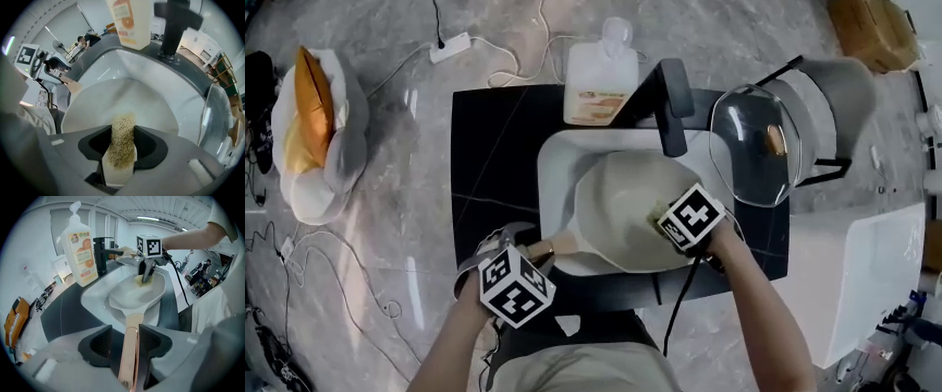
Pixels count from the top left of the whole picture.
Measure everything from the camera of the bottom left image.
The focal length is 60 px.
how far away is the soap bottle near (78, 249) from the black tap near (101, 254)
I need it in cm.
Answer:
I'd say 13.2 cm.
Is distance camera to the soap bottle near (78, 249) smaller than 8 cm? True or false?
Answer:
false
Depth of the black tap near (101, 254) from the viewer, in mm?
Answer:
That's 239 mm.
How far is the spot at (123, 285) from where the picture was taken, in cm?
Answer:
That's 41.3 cm.
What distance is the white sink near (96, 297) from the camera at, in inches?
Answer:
It's about 10.4 in away.
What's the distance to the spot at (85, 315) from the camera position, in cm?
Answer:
That's 15.2 cm.
